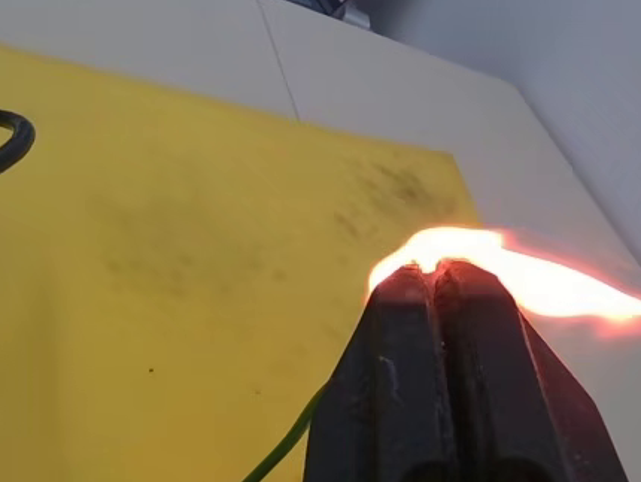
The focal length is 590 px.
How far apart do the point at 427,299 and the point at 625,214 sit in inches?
25.91

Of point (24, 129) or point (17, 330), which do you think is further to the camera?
point (17, 330)

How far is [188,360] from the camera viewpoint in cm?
27.4

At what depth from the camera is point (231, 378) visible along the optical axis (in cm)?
27.7

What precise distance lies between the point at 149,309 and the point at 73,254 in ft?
0.14

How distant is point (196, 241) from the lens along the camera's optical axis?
12.77 inches

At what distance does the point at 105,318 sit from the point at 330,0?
0.82 m

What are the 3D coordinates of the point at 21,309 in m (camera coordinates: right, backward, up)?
(-0.123, -0.254, -0.028)

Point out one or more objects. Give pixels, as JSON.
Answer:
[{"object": "thin greenish candle", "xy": [269, 466]}]

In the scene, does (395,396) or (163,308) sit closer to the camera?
(395,396)

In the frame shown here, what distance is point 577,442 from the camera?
60 mm

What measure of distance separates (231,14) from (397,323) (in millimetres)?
516

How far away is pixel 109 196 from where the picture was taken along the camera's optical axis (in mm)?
317

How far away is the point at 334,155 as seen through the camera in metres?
0.44

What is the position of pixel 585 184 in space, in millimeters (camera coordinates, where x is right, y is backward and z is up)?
(326, -687, 69)

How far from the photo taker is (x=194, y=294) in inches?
11.83

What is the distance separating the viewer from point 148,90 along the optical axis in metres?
0.39

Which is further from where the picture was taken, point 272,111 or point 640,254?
point 640,254
